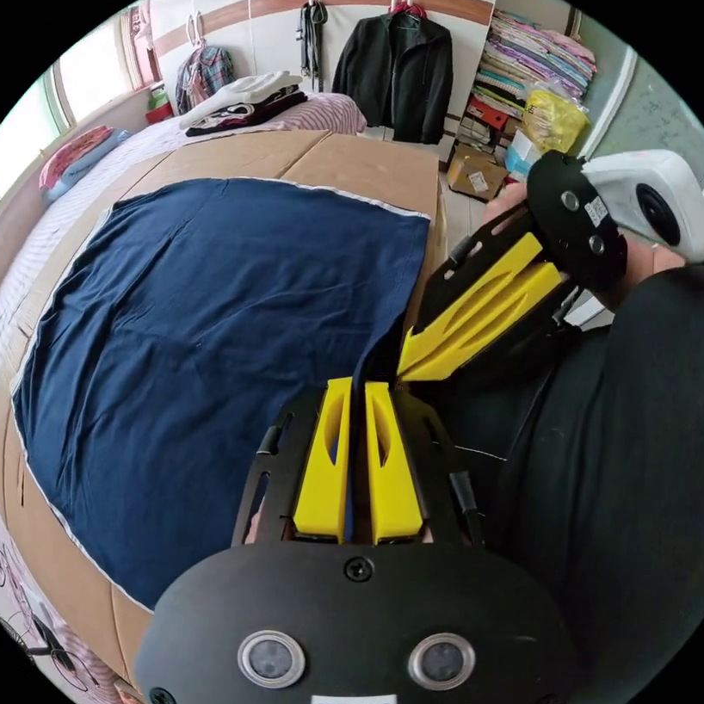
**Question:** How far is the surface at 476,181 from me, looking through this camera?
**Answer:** The depth is 141.0 cm.

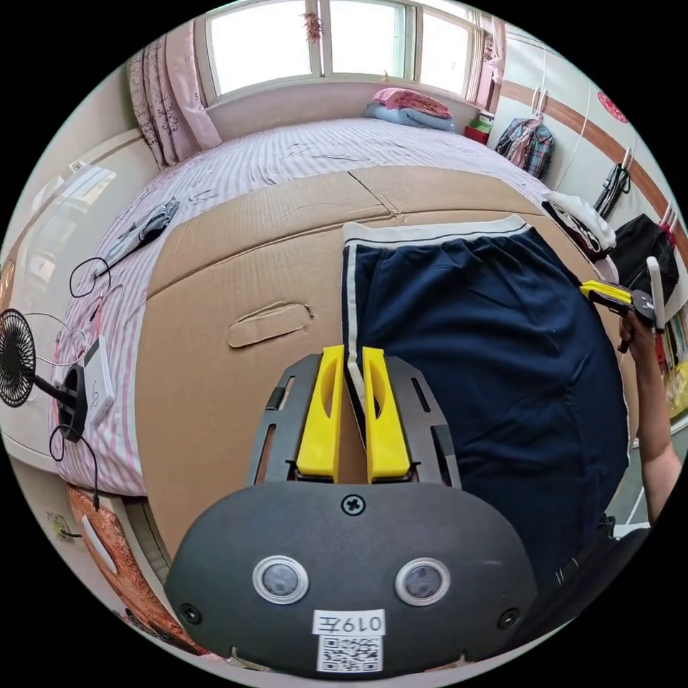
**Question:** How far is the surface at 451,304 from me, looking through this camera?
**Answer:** The depth is 24.5 cm.

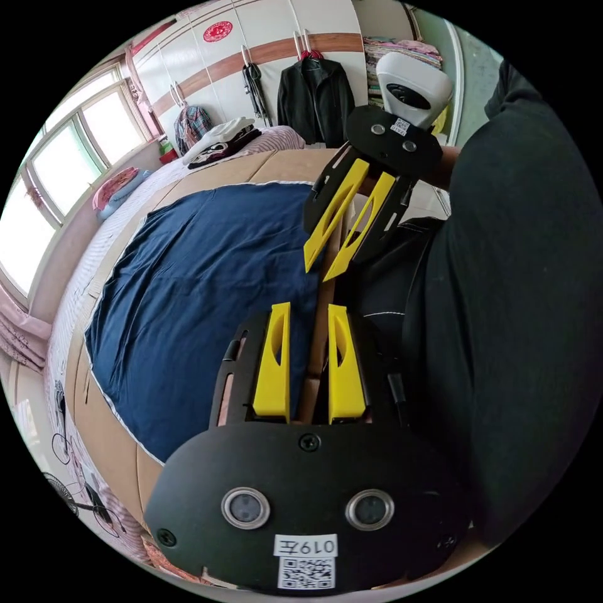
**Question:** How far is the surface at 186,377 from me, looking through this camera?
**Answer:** The depth is 20.4 cm.

